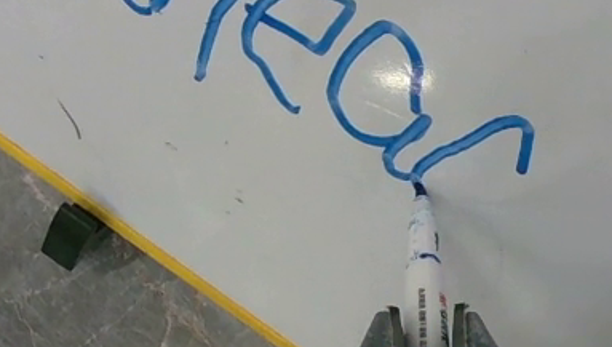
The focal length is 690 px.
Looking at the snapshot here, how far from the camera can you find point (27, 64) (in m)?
0.240

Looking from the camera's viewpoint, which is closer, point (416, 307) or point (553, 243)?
point (416, 307)

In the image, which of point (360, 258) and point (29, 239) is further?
point (29, 239)

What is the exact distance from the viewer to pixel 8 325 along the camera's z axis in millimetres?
289

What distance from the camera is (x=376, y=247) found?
0.208m

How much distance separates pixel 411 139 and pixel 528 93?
0.035 meters

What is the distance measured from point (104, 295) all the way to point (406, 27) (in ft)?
0.574

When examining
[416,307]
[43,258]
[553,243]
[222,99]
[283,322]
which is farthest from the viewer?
[43,258]

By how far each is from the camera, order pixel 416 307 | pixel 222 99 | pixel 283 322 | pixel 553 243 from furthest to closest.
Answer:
pixel 283 322 > pixel 222 99 > pixel 553 243 > pixel 416 307

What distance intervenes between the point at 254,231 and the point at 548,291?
0.095m

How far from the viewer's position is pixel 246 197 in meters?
0.223

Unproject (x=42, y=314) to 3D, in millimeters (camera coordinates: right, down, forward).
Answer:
(-100, 56, 288)

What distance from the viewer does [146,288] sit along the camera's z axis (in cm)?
28.4

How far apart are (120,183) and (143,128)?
2.8 centimetres

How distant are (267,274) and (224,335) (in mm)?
56

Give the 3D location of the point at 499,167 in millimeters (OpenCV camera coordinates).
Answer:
(50, -2, 175)

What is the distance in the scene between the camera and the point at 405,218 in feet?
0.650

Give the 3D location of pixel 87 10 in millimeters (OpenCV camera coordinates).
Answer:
(-60, -45, 216)

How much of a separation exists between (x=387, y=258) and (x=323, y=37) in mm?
68

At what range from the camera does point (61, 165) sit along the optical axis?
0.257 meters

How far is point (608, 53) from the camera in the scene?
0.149m

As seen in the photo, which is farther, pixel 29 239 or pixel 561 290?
pixel 29 239

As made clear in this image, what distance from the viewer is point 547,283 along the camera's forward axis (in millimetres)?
185
